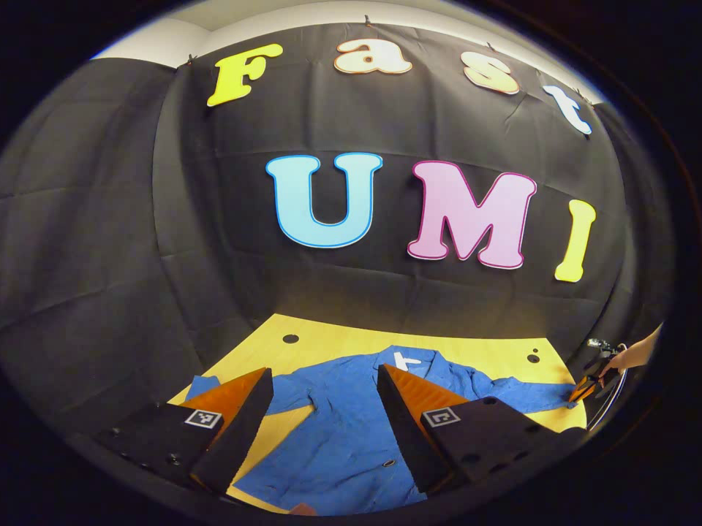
- camera-nearest of the surface at (313, 411) and the surface at (327, 247): surface at (313, 411)
- camera-to-surface at (372, 344) distance (inches): 27.1
- nearest to cam (the surface at (379, 110)|the surface at (297, 155)): surface at (379, 110)
- Euclidean distance the surface at (297, 155) to the surface at (256, 174) (inches): 5.7
- the surface at (256, 174) depth value (inches): 23.6
- the surface at (327, 247) distance from the surface at (372, 344) (inches): 14.4
